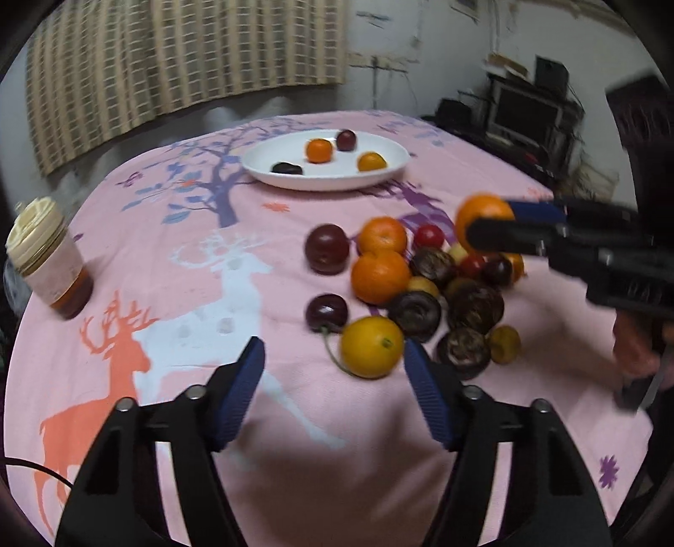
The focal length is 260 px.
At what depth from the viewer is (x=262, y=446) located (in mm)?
119

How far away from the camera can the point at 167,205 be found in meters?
0.310

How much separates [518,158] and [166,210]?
1.212m

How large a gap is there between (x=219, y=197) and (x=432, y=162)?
1.177 feet

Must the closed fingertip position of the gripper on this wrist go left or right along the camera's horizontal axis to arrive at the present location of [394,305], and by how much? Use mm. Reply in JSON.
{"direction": "right", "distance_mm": 41}

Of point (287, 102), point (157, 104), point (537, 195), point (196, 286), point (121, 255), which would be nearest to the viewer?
point (196, 286)

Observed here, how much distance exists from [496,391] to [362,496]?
10.7 cm

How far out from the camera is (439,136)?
0.515 meters

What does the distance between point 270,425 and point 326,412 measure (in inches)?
1.31

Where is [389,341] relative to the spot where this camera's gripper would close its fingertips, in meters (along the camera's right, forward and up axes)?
(0.030, 0.003, 0.001)

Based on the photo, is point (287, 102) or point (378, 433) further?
point (287, 102)

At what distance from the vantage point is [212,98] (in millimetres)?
771

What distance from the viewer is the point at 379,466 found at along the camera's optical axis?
0.365 ft

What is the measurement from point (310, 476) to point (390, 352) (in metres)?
0.082

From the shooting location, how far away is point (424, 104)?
45.89 inches

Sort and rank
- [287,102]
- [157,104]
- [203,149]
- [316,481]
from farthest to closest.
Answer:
[287,102] > [157,104] > [203,149] > [316,481]

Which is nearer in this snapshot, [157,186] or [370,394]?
[370,394]

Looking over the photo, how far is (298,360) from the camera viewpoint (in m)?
0.160

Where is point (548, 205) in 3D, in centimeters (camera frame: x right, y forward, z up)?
(12.8, 11.1, 4.3)

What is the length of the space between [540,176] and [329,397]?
1.163m

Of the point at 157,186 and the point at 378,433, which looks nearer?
the point at 378,433

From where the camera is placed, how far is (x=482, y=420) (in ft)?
0.189

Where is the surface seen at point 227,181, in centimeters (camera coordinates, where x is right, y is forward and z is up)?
(-15.9, 34.8, 14.3)

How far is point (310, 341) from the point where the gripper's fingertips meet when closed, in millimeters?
44

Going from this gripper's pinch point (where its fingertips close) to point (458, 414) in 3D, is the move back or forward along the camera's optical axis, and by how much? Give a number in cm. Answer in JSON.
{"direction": "back", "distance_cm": 6.5}

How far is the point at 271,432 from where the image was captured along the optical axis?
0.125 m

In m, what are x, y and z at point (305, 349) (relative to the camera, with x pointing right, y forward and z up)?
(-0.019, 0.166, -0.048)
